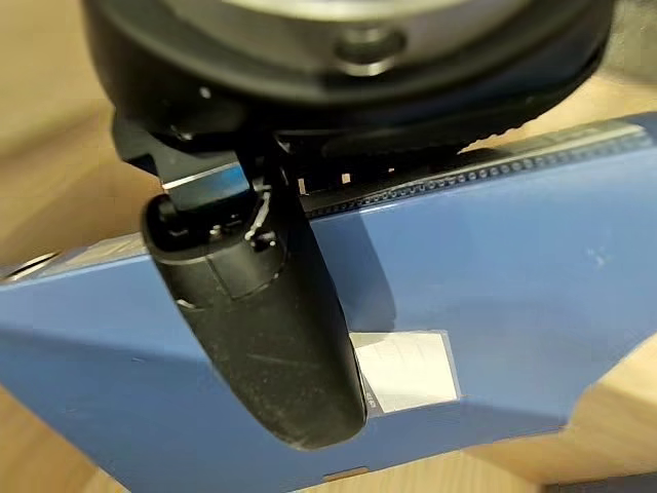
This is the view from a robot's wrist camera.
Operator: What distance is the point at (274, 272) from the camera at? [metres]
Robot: 0.063
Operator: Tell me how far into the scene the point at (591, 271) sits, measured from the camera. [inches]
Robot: 4.2
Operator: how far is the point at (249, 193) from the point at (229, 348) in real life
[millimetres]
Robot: 36
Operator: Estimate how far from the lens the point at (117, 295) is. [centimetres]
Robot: 11.2
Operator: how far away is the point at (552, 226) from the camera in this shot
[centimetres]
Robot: 9.7
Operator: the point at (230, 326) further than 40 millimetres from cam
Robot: Yes
